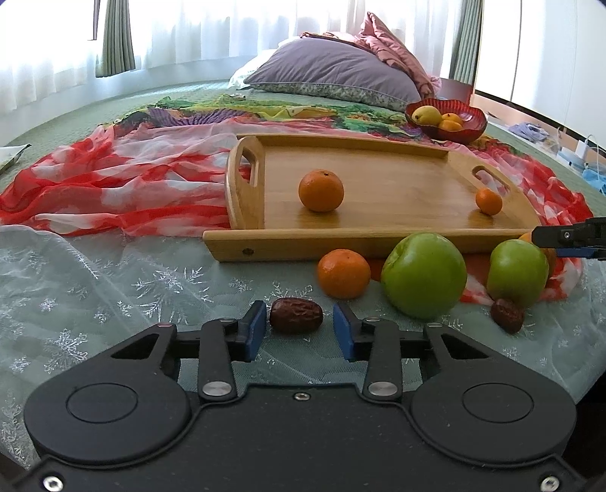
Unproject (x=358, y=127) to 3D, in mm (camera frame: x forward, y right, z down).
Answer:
(547, 119, -230)

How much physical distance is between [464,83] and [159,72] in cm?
197.8

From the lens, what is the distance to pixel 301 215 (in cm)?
25.4

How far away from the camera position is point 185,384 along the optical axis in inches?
4.82

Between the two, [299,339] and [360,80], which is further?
[360,80]

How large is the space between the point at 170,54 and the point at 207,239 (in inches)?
68.01

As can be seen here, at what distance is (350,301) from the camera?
18.4 cm

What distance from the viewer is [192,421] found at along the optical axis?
1.88 inches

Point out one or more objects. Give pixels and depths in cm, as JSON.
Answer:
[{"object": "wooden tray", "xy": [379, 235], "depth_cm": 20.6}, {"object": "purple pillow", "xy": [333, 74], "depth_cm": 89.1}, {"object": "red-and-white scarf", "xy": [114, 182], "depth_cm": 27.8}, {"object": "tangerine", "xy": [343, 273], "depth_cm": 17.6}, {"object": "red bowl", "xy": [447, 120], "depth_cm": 56.8}]

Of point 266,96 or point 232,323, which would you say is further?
point 266,96

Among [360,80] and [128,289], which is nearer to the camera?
[128,289]

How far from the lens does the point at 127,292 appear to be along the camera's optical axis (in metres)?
0.171

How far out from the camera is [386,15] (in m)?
1.290

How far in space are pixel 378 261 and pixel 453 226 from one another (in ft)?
0.361

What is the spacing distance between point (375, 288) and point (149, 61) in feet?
6.078

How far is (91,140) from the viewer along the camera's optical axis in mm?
439

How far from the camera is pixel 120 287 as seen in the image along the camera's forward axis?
174mm

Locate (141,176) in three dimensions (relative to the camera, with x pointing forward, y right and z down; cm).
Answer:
(26.3, -17.1, -6.7)
